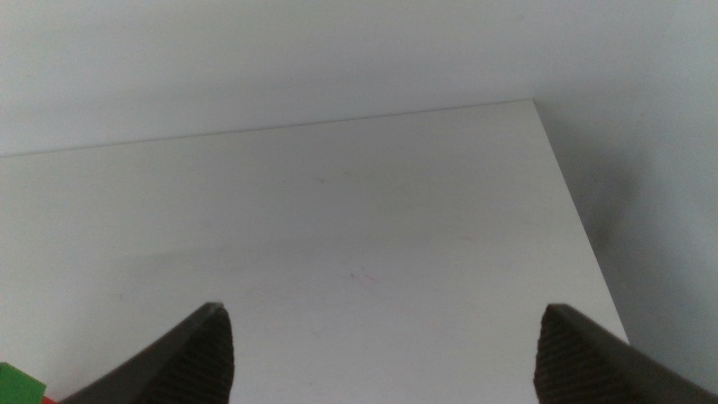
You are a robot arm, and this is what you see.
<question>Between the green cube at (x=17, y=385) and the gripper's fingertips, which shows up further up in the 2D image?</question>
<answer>In the 2D image, the gripper's fingertips appear further up.</answer>
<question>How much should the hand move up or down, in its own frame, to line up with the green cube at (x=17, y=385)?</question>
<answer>In the wrist camera image, the vertical offset of the green cube at (x=17, y=385) from the gripper's pointing line is 6.6 inches down.</answer>
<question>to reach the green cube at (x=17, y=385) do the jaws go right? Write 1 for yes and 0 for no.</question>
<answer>0</answer>
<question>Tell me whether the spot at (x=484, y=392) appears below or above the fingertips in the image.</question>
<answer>In the image, the spot at (x=484, y=392) is below the fingertips.</answer>
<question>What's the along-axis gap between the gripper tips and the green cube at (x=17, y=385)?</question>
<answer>Projected onto the approach axis, the distance from the fingertips to the green cube at (x=17, y=385) comes to 7.2 inches.</answer>
